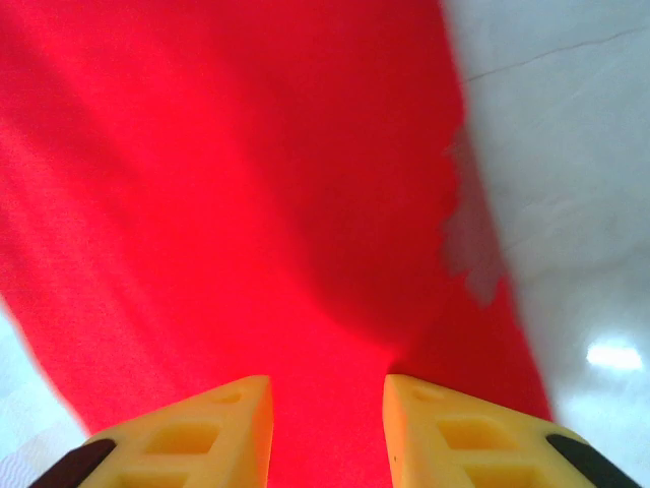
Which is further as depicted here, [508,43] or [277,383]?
[277,383]

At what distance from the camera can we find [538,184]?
73 mm

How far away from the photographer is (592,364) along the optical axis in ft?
0.267

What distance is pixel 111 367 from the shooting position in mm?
164

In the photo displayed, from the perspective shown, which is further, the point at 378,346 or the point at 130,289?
the point at 130,289

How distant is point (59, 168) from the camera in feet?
0.437

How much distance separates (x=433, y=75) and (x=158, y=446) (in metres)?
0.081

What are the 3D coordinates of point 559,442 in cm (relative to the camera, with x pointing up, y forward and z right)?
(-3.0, 6.0, 3.6)

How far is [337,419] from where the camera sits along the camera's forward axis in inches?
4.43

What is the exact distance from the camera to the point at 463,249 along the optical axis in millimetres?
84

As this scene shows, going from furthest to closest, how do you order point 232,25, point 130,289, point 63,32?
point 130,289, point 63,32, point 232,25

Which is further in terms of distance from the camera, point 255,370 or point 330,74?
point 255,370

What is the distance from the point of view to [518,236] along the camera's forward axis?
0.078 meters

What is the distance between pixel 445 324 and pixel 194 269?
74mm

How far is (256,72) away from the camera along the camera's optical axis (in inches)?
3.46

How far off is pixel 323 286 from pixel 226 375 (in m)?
0.052

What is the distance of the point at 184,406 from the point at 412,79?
75 millimetres

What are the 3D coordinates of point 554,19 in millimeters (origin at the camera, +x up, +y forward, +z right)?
(36, 62, 37)

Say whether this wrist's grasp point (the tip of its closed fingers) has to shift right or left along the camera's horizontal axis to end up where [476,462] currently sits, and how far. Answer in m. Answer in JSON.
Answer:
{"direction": "right", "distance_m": 0.021}

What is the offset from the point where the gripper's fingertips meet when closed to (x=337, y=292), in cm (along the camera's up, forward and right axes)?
(2.3, 0.6, 0.3)

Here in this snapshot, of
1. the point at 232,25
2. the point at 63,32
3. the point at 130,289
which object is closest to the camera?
the point at 232,25

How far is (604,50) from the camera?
2.41 inches

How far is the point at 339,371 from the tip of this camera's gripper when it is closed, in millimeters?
14

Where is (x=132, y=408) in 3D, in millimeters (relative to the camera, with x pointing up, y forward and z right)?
(-68, 165, -78)

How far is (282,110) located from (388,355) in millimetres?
63

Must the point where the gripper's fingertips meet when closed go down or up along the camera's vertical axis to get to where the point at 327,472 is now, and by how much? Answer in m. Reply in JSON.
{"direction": "down", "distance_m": 0.035}
